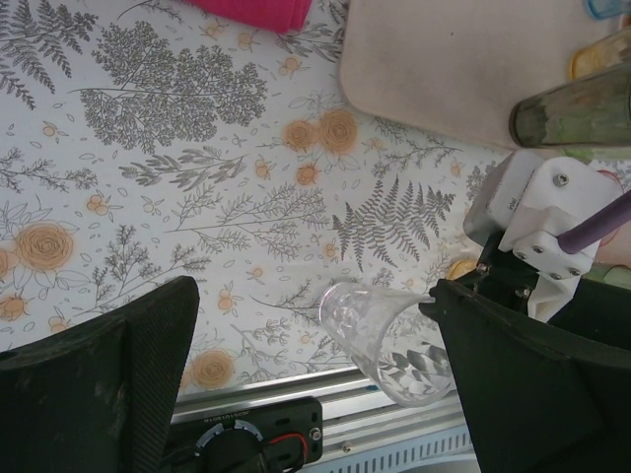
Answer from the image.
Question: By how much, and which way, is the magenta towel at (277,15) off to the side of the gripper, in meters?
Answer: Left by 0.035m

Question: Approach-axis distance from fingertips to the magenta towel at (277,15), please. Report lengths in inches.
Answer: 11.0in

